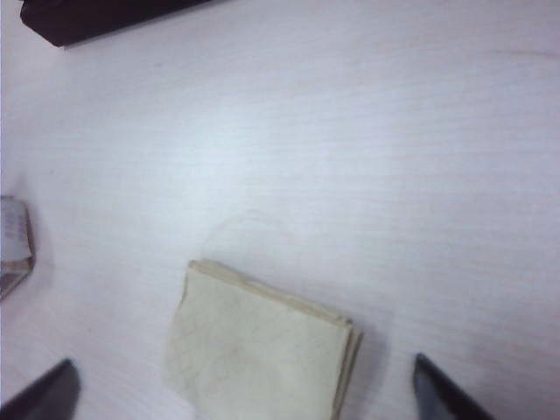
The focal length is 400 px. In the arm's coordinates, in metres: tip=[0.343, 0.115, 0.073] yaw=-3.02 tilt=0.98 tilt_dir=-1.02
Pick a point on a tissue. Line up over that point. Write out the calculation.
Tissue: pixel (263, 351)
Spot straight below the gripper: (318, 358)
Offset right in the picture ≈ -0.021 m
Offset up in the picture ≈ 0.002 m
Picture right, in the arm's axes = (cos(yaw), sin(yaw)) = (cos(-3.02), sin(-3.02)) = (-0.993, -0.121)
Picture up, in the arm's axes = (-sin(yaw), cos(yaw)) = (0.121, -0.993)
Move = offset right · picture right + offset up · picture up = -0.021 · (-0.993, -0.121) + 0.002 · (0.121, -0.993) = (0.021, 0.001) m
New position = tip + move = (0.343, 0.115) + (0.021, 0.001) = (0.364, 0.116) m
Length of the move = √(0.021² + 0.001²) = 0.021 m
Lined up to begin with (within 0.02 m)? 0.021 ≥ 0.02, so no
